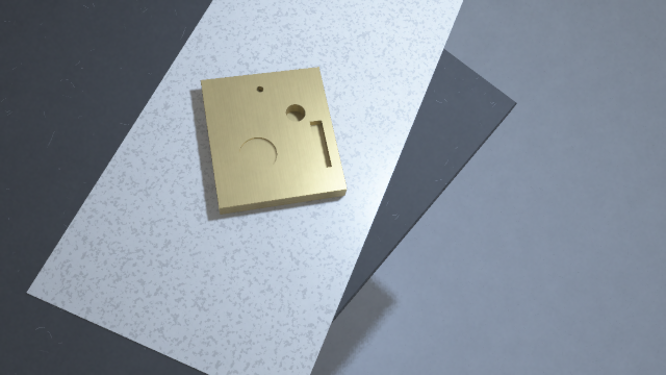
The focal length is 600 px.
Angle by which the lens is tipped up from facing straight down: 23°
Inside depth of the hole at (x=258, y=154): 0.3 cm
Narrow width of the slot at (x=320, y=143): 1.6 cm
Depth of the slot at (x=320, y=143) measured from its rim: 1.1 cm
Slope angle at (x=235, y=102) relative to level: 0°
